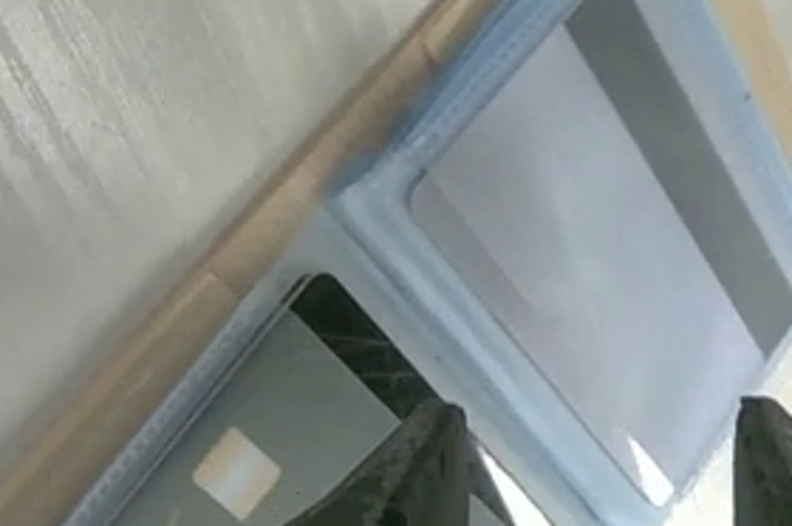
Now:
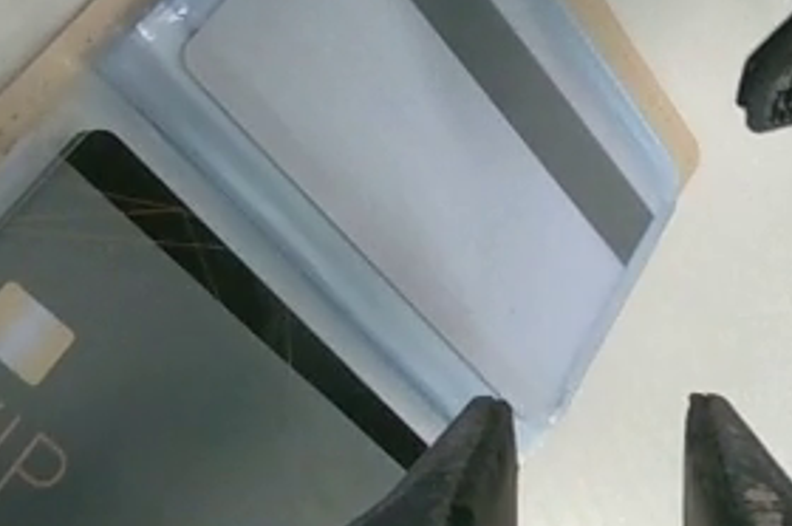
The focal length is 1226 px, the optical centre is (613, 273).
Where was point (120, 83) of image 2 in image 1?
[345, 220]
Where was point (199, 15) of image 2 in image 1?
[428, 156]
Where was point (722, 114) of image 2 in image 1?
out of view
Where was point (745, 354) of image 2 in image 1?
out of view
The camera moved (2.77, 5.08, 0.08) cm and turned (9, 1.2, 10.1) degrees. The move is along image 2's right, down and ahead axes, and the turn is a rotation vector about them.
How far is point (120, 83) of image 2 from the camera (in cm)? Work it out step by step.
Same point in image 1: (345, 220)
Lens distortion: small
Corrected for the turn = (345, 220) rotated by (-9, -1.2, -10.1) degrees = (327, 463)
Disparity in y = 463 - 83 = 380 px
Pixels from centre = 463 - 273 = 190 px
Depth = (focal length × move down - pixels from centre × move ahead) / disparity = (1226 × 5.08 - 190 × 0.08) / 380 = (6228.08 - 15.2) / 380 = 6212.88 / 380 = 16.3 cm
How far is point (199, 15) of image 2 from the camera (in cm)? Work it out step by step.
Same point in image 1: (428, 156)
Lens distortion: small
Corrected for the turn = (428, 156) rotated by (-9, -1.2, -10.1) degrees = (401, 385)
Disparity in y = 385 - 15 = 370 px
Pixels from centre = 385 - 273 = 112 px
Depth = (focal length × move down - pixels from centre × move ahead) / disparity = (1226 × 5.08 - 112 × 0.08) / 370 = (6228.08 - 8.96) / 370 = 6219.12 / 370 = 16.8 cm
